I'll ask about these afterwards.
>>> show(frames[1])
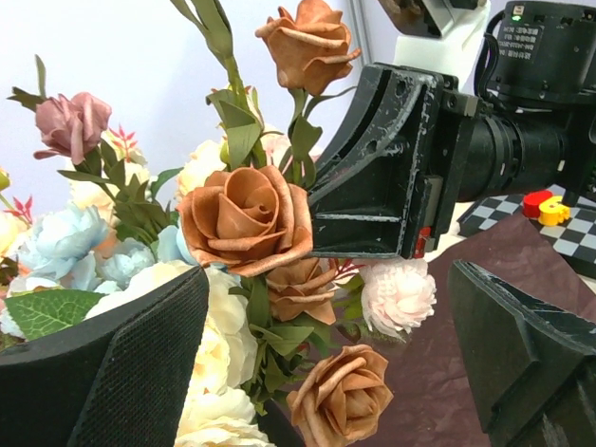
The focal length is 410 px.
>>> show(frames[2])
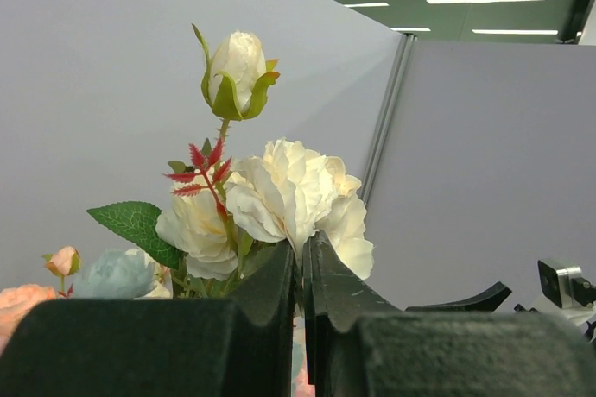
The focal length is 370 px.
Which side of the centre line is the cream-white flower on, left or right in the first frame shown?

right

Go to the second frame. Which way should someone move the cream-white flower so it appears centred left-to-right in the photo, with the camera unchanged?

right

